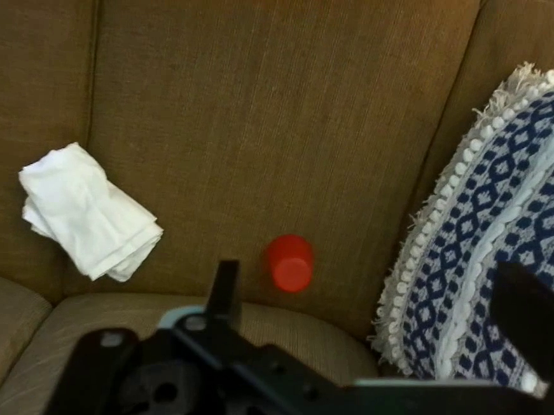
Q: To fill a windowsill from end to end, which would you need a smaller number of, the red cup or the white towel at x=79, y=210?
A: the white towel
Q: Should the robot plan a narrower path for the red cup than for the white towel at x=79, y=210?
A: yes
